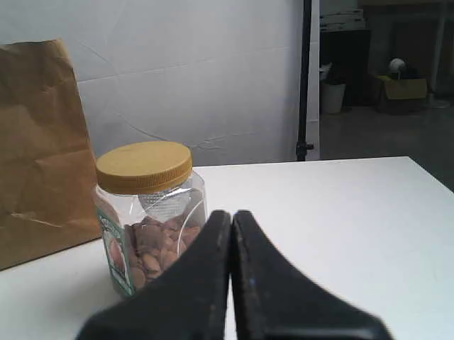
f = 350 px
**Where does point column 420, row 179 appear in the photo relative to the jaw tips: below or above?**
above

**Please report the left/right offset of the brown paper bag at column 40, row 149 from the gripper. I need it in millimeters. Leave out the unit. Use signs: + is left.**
225

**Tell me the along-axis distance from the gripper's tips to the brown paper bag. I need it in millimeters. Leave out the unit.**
307

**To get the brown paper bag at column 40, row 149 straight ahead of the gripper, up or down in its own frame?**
down

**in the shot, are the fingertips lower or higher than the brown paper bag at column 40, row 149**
lower

